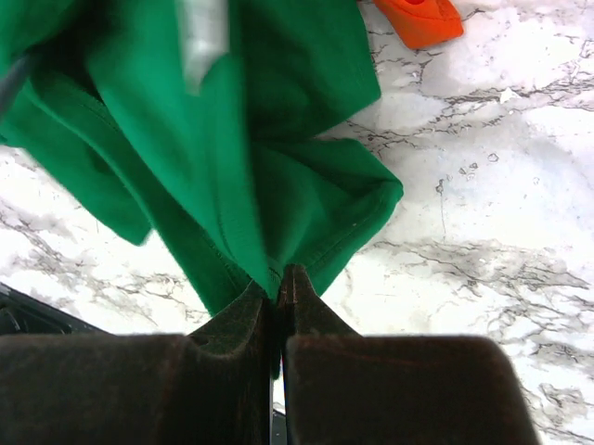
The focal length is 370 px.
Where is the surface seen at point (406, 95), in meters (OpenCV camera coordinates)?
(0.070, -0.084, 0.237)

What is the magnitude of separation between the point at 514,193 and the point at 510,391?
0.233m

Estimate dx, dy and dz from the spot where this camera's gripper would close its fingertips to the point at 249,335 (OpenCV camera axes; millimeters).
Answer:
(-4, 5, -73)

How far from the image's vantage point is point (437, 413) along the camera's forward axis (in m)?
0.030

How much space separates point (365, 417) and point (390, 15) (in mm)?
223

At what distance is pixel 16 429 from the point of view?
0.029 metres

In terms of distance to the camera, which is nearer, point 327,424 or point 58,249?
point 327,424

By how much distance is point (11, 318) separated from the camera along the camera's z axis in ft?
1.498

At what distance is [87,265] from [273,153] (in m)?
0.292

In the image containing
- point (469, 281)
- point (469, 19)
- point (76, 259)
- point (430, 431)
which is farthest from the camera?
point (76, 259)

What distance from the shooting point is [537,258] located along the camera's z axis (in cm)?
23.4

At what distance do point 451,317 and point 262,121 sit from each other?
193 millimetres

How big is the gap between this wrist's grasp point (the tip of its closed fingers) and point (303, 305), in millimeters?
53

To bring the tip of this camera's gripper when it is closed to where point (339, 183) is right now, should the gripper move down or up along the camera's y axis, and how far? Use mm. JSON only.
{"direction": "up", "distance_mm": 45}

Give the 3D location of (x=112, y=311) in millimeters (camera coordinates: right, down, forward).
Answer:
(-207, 98, 404)

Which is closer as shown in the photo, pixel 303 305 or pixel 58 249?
pixel 303 305

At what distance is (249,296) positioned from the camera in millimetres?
104

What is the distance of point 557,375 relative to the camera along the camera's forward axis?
0.249m

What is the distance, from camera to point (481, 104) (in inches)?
8.77

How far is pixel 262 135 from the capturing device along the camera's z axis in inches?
9.51

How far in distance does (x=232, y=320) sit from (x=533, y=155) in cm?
21.7

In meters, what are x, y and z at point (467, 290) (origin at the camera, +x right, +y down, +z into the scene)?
(0.119, 0.047, 0.256)

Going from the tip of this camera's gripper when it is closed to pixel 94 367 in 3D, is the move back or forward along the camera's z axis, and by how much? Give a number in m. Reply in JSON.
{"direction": "back", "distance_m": 0.117}

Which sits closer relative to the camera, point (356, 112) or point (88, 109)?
point (88, 109)

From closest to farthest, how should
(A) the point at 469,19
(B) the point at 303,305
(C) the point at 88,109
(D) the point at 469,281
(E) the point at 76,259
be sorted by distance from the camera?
(B) the point at 303,305 → (C) the point at 88,109 → (A) the point at 469,19 → (D) the point at 469,281 → (E) the point at 76,259

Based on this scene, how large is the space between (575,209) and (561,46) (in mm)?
95

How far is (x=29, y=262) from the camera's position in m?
0.437
